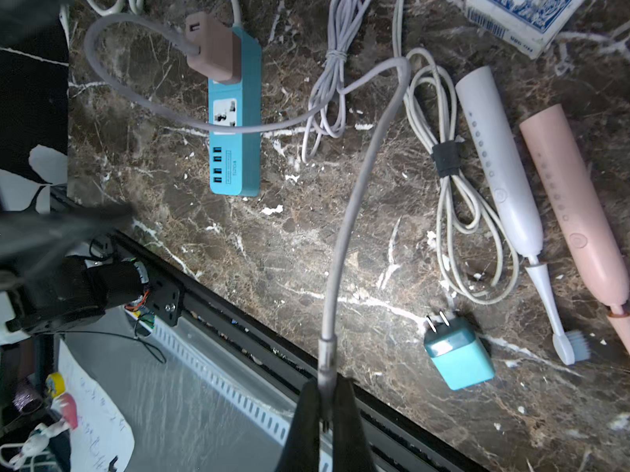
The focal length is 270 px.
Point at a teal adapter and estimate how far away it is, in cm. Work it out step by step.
Location: (453, 346)
Endpoints: (433, 363), (478, 338)
Span in pixels = √((478 − 433)² + (363 − 338)²) = 51 px
Physical span ≈ 4.2 cm
Distance from the camera = focal length × physical span / span in pixels = 270 × 4.2 / 51 = 22.2 cm
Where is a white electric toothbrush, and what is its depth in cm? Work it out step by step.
Location: (477, 94)
Endpoints: (470, 73), (572, 363)
Span in pixels = √((572 − 470)² + (363 − 73)²) = 307 px
Physical span ≈ 21.7 cm
Distance from the camera = focal length × physical span / span in pixels = 270 × 21.7 / 307 = 19.1 cm
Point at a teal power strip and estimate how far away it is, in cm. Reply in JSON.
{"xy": [233, 100], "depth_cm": 28.2}
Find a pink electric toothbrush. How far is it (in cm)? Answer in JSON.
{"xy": [545, 130], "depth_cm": 18.4}
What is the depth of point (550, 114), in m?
0.18
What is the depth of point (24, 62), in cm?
44.9
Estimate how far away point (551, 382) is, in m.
0.22
